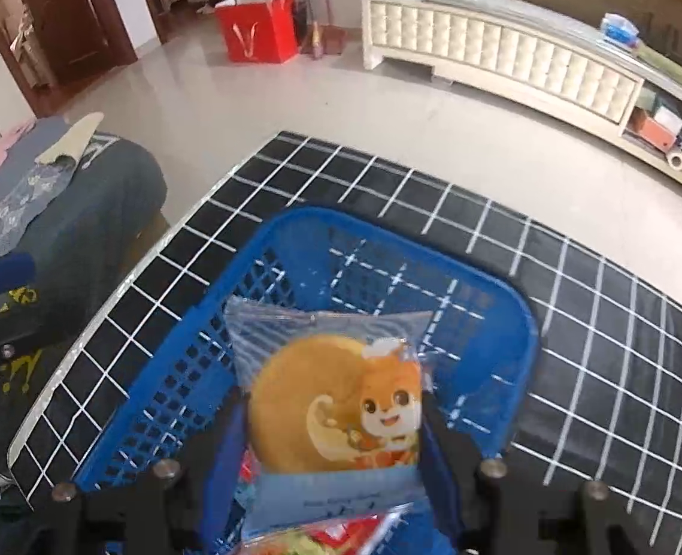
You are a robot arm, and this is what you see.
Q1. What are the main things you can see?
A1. Packaged snack, blue basket, grid-patterned table, white cabinet, red bag

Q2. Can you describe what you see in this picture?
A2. My gripper is holding a clear and blue packet with a round golden-brown item and a cartoon animal on it, above a blue plastic basket on a black table with white grid lines.

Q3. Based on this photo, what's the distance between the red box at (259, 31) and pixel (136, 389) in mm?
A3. Roughly 1837 millimetres.

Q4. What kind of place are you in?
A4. A living room in a home

